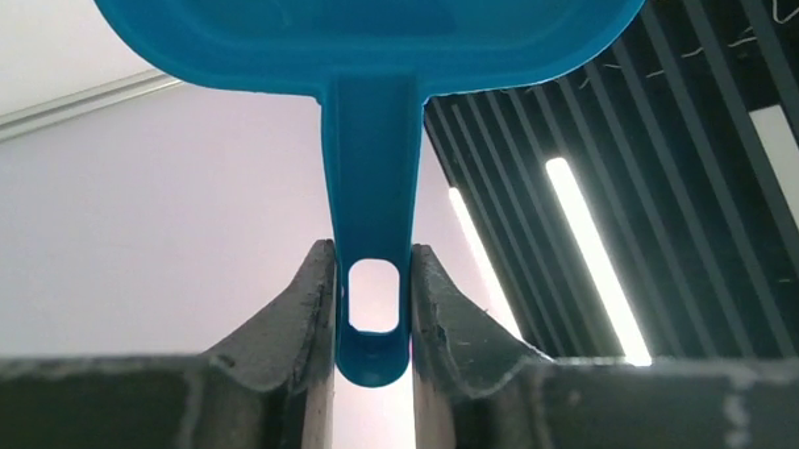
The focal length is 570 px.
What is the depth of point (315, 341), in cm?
8.5
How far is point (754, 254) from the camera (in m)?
1.958
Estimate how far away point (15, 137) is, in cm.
80.0
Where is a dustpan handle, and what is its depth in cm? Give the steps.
Position in the image: (370, 104)
Opposite edges: (369, 78), (387, 383)
Apparent size = sqrt((387 - 369)^2 + (383 - 78)^2) = 306 px
Real size: about 6.9 cm
Distance from the camera = focal length * real size / apparent size = 570 * 6.9 / 306 = 12.9 cm
